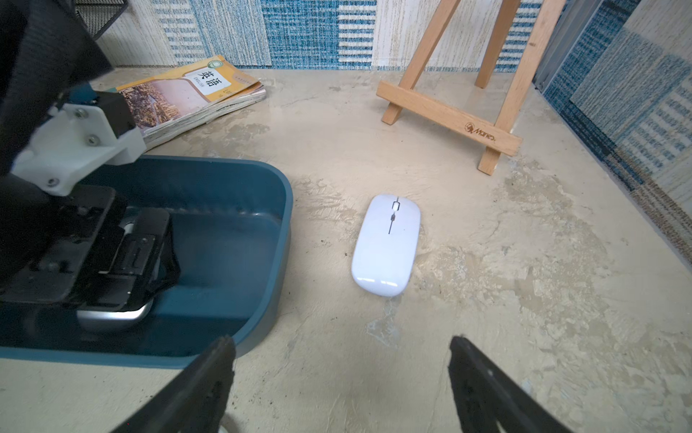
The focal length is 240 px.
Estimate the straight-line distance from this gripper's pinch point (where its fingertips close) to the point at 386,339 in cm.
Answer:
13.2

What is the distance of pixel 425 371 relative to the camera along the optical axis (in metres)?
0.20

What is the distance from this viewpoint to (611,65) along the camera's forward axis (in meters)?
0.39

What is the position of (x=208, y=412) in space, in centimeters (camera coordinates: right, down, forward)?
(-4.5, 6.2, 8.1)

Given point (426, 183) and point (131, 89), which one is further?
point (131, 89)

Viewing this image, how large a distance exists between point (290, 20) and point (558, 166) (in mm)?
505

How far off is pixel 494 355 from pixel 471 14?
21.01 inches

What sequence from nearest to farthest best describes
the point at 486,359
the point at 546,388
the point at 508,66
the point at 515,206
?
the point at 486,359
the point at 546,388
the point at 515,206
the point at 508,66

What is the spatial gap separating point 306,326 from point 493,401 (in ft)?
0.56

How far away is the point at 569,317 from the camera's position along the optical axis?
0.22 m

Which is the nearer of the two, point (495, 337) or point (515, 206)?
point (495, 337)

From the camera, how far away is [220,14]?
18.02 inches

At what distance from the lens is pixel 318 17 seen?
45.9 centimetres

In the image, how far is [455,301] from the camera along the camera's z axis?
231 millimetres

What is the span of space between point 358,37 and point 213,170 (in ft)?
1.33

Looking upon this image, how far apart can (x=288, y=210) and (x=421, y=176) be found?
0.20m

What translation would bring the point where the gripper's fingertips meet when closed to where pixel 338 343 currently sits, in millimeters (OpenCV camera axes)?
(-4, 53, 114)

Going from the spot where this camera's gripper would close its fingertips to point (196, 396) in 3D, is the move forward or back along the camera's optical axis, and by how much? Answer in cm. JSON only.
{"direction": "back", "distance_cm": 2.4}

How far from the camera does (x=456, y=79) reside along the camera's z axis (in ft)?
1.55

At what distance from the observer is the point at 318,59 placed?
51.1 cm

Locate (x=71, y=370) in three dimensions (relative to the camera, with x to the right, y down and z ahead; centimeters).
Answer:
(-21.9, 11.8, 19.7)

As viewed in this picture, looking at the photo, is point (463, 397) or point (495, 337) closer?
point (463, 397)

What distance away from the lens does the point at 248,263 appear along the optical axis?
24.8cm

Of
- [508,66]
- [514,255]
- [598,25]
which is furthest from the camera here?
[508,66]

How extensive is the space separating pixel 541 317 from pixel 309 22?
551 millimetres

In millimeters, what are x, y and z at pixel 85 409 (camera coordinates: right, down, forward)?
(-193, 136, 182)

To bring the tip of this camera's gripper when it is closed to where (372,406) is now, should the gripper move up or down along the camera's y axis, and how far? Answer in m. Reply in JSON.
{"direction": "down", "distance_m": 0.085}
